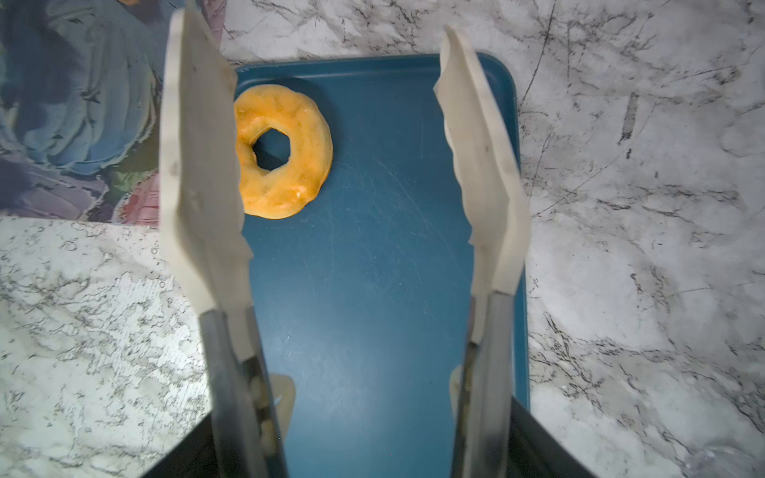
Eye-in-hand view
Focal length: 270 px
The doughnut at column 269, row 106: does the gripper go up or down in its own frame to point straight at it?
up

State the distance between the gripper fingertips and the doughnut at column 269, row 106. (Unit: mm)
~208 mm

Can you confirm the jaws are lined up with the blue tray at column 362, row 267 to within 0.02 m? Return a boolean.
false

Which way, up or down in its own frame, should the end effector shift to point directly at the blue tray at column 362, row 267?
down

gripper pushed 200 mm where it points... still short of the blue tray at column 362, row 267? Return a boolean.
false

